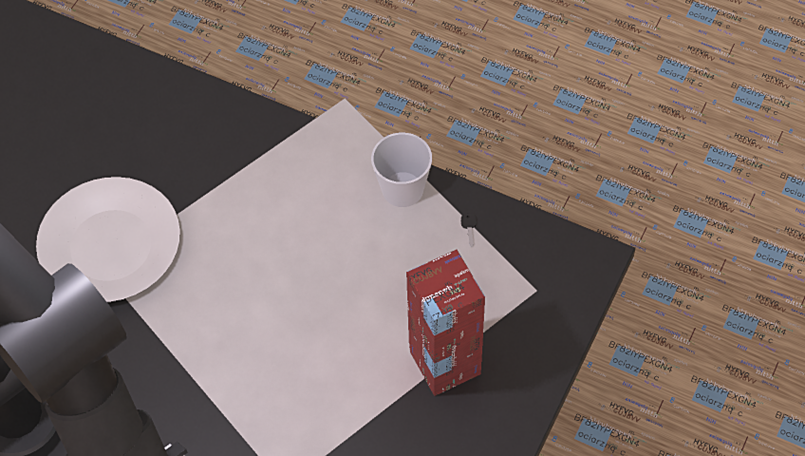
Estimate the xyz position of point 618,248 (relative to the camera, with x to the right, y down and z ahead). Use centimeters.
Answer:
(29.0, 2.7, 208.4)

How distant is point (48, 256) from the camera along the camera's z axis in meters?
2.075

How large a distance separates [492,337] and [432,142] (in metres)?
0.980

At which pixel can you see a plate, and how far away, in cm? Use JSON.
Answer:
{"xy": [111, 235], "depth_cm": 210.5}

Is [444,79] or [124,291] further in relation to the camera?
[444,79]

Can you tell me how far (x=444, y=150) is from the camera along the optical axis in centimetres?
294.1

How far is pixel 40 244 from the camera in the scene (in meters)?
2.079

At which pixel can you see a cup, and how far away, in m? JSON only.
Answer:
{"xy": [402, 167], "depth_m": 2.138}

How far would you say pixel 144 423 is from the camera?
1.464 metres

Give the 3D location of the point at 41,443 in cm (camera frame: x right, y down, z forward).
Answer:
(-44.8, 26.7, 192.4)

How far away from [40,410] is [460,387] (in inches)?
20.86

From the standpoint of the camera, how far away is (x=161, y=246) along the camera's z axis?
2086 millimetres

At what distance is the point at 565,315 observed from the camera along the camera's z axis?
2.035 metres

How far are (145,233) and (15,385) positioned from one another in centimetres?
35.9

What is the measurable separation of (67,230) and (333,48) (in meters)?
1.071

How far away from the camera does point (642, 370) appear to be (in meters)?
2.706

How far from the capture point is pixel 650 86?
300.4 centimetres

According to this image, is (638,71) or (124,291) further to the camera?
(638,71)

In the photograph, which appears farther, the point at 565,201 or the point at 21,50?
the point at 565,201
